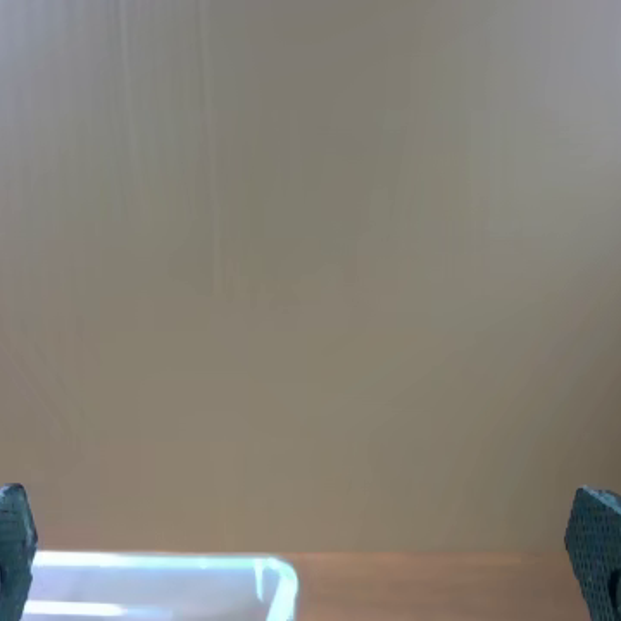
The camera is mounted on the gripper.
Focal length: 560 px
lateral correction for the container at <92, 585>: left
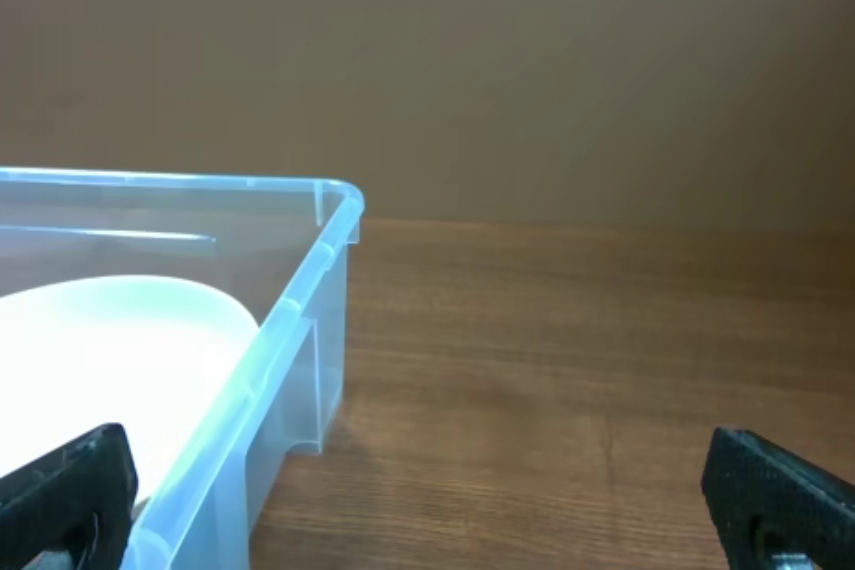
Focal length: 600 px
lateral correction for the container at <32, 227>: left
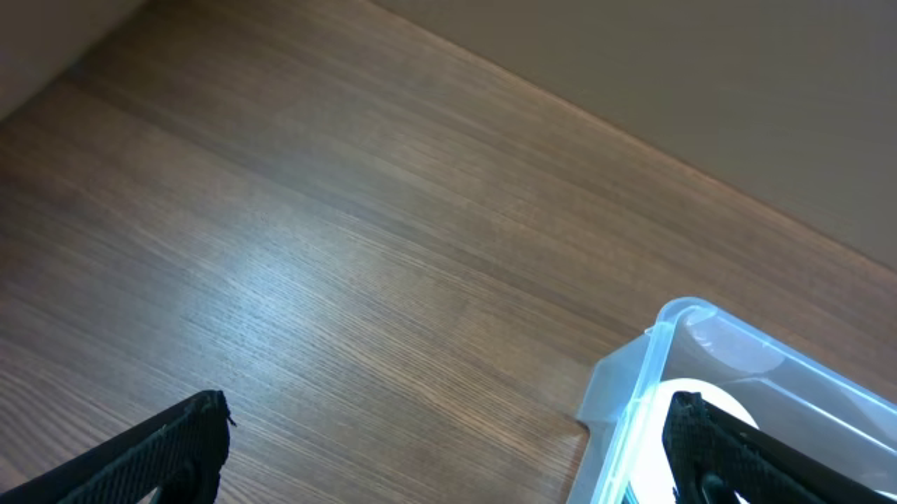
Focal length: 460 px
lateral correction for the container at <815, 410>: right
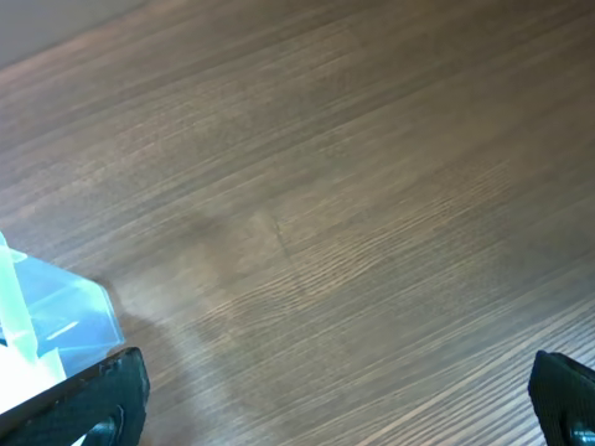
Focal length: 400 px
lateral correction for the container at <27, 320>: left
